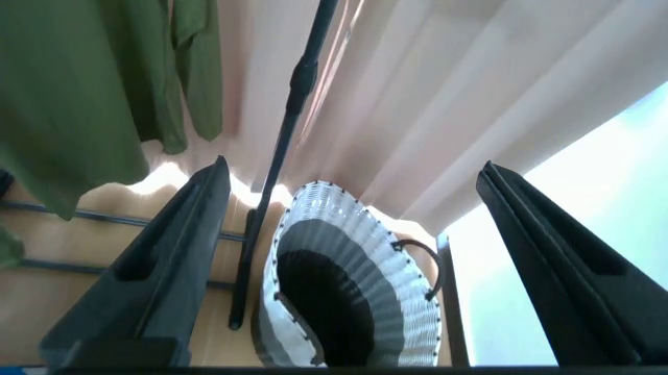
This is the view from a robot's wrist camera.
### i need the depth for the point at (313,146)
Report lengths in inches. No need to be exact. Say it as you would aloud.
Forty-one inches.

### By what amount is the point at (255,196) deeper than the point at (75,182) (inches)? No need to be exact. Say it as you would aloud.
Twenty-one inches.

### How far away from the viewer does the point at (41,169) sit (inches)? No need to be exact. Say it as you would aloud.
Twenty-two inches.

